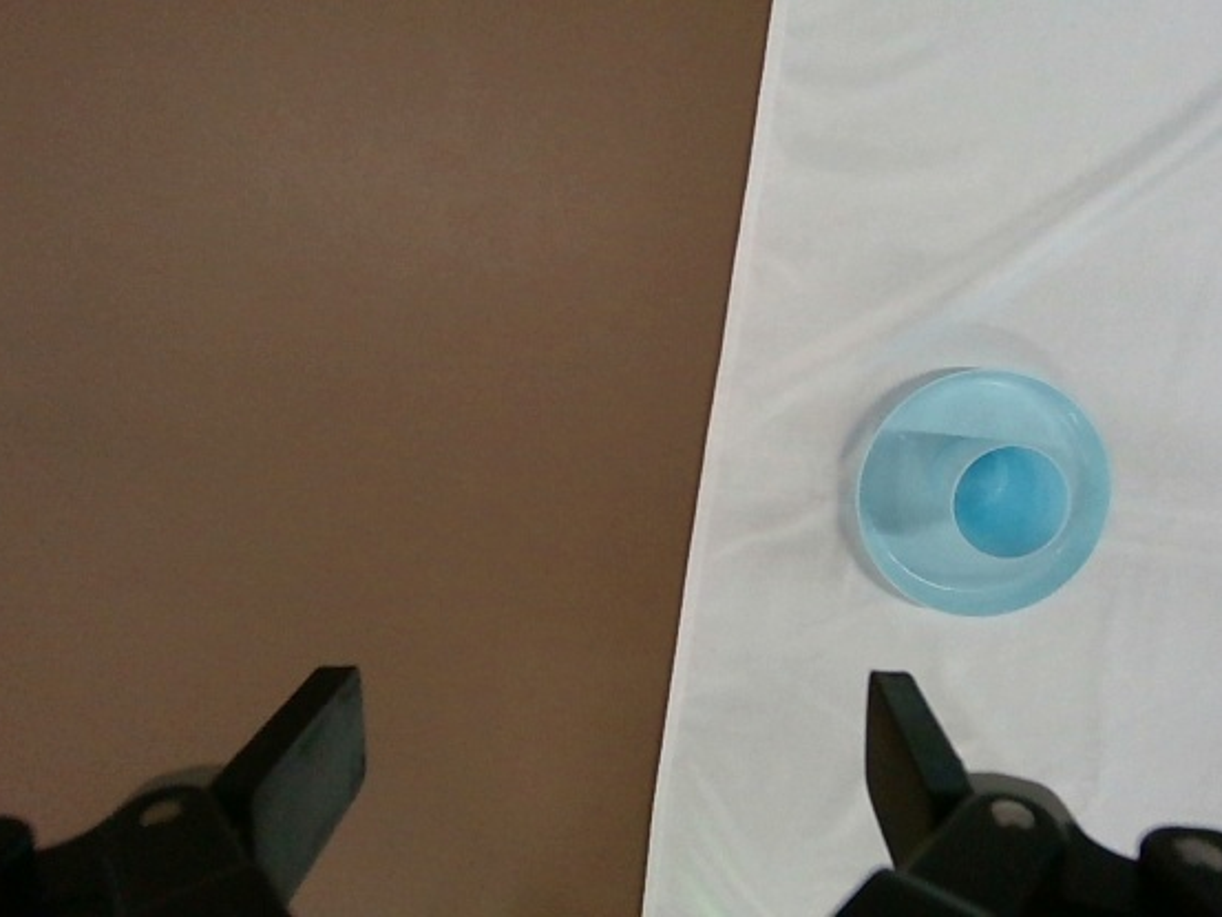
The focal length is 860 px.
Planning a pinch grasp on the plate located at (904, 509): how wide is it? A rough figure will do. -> about 19 cm
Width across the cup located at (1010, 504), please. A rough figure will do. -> about 18 cm
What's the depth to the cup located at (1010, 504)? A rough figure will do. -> about 61 cm
